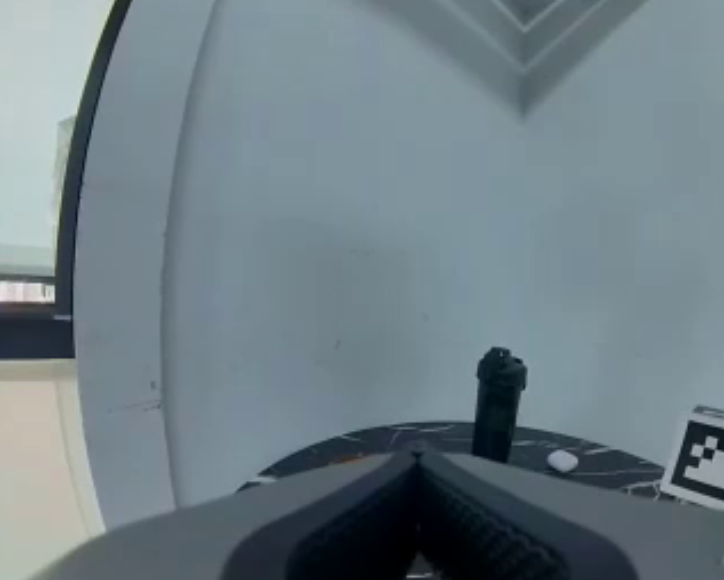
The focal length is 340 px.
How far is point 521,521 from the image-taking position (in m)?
0.059

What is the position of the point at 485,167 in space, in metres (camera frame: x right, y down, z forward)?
(0.329, -0.336, 0.864)

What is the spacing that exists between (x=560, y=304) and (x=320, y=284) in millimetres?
702

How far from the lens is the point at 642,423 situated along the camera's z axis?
68.7 centimetres

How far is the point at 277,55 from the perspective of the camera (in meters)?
0.505

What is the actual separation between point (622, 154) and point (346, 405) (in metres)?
0.940

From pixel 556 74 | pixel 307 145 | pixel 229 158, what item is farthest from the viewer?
pixel 556 74

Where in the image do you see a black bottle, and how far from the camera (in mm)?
(494,400), 551 mm

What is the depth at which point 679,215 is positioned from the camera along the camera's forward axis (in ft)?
2.033

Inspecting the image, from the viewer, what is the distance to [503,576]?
0.059m

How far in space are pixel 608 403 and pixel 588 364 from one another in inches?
4.83

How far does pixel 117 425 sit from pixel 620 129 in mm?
1230

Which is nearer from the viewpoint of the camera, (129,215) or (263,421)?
(129,215)

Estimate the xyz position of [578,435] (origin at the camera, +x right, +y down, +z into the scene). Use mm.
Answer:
(613, 427, 830)

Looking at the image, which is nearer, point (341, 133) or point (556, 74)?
point (341, 133)

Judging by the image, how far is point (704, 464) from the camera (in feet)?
0.527

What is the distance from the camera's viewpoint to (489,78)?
2.765ft

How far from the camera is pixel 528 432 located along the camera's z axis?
0.682 metres
